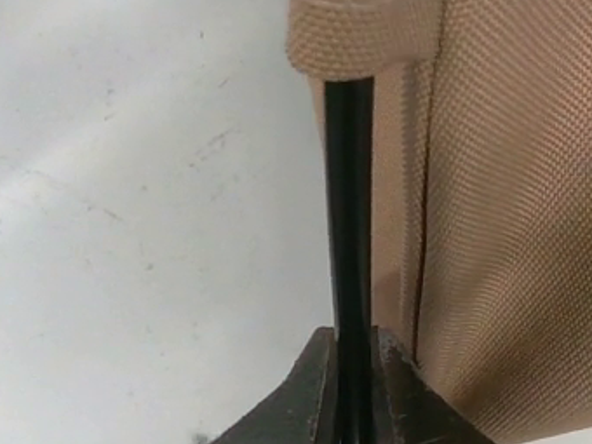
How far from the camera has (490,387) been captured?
0.146 meters

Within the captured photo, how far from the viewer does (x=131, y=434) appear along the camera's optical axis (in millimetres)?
220

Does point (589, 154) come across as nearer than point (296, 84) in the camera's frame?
Yes

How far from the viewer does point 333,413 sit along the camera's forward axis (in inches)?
3.68

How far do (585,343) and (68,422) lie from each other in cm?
16.3

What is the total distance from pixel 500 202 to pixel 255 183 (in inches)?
4.77

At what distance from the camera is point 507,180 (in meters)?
0.128

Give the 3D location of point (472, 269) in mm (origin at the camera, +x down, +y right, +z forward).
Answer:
(10, 36, 137)

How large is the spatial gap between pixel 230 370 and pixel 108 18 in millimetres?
130

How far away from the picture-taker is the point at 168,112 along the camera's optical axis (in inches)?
9.60

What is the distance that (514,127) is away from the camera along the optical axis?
123mm

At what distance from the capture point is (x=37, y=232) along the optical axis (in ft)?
0.769

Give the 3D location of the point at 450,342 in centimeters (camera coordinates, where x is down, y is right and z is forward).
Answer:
(2.6, 3.4, 14.5)

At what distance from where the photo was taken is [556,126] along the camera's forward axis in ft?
0.408

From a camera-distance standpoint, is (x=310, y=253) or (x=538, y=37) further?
(x=310, y=253)

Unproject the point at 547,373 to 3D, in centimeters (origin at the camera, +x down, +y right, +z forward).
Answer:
(3.2, 5.3, 13.8)

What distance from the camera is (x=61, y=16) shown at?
0.821 ft

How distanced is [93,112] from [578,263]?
0.174 meters

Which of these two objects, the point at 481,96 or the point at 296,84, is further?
the point at 296,84

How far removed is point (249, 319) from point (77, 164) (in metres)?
0.079

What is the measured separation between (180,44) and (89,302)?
0.095 meters
